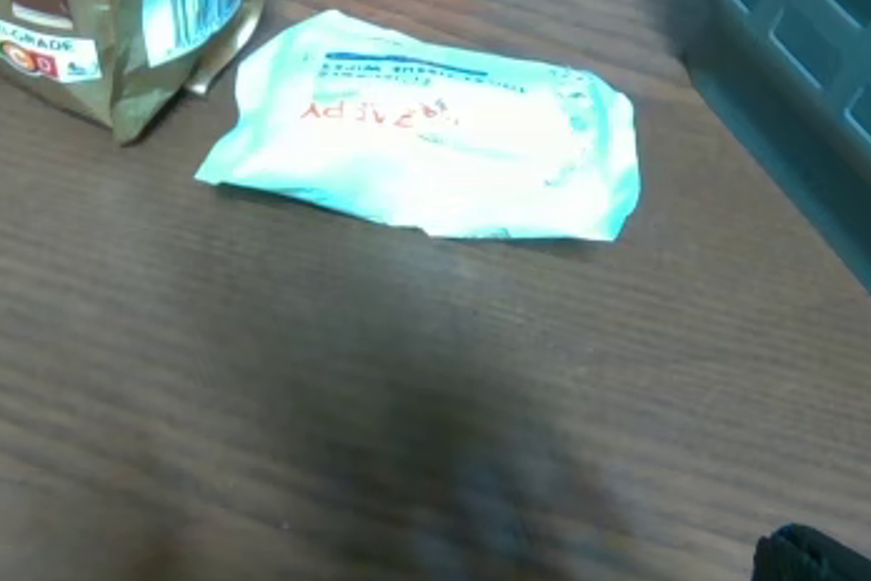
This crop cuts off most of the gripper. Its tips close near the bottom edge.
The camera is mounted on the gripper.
Q1. sideways + vertical offset from gripper axis to the light blue packet
A1. Approximately 2.6 cm to the right and 0.5 cm up.

Q2. How far ahead of the fingertips is the light blue packet, measured along the gripper's pointing direction?
A2. 15.7 cm from the fingertips.

